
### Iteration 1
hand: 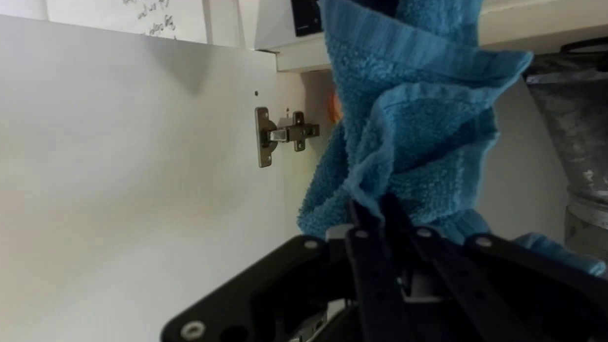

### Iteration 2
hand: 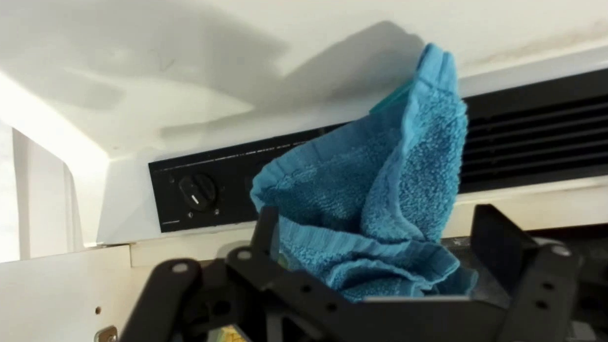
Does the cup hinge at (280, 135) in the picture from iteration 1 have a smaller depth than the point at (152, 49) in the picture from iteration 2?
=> Nope
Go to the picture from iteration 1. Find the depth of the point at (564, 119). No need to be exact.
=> About 37 cm
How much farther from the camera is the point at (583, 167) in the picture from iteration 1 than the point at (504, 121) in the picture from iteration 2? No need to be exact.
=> 18 cm
